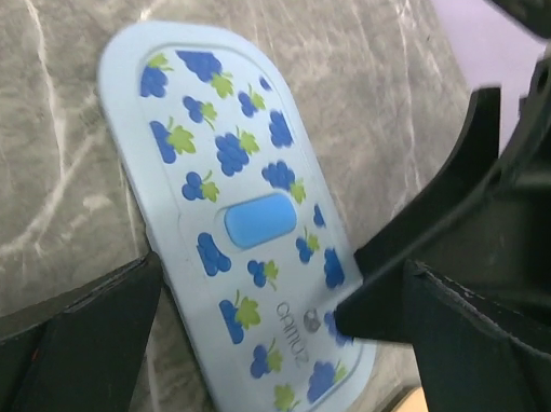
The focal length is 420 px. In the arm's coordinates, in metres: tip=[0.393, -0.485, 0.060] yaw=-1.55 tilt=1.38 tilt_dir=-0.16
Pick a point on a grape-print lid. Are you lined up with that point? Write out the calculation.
Grape-print lid: pixel (245, 230)
Spot straight below the gripper: (232, 283)
Gap right in the picture ≈ 0.003 m
Gap up in the picture ≈ 0.024 m
Picture right, in the arm's axes = (cos(yaw), sin(yaw)) = (cos(-1.55), sin(-1.55)) = (0.021, -1.000)
Picture up, in the arm's axes = (-sin(yaw), cos(yaw)) = (1.000, 0.021)
Move = gap right * picture right + gap up * picture up = 0.003 * (0.021, -1.000) + 0.024 * (1.000, 0.021) = (0.024, -0.002) m
Goal = tip + move = (0.393, -0.485) + (0.024, -0.002) = (0.417, -0.487) m
Distance to move = sqrt(0.024^2 + (-0.002)^2) = 0.024 m
Lined up (within 0.02 m)? 0.024 >= 0.02, so no
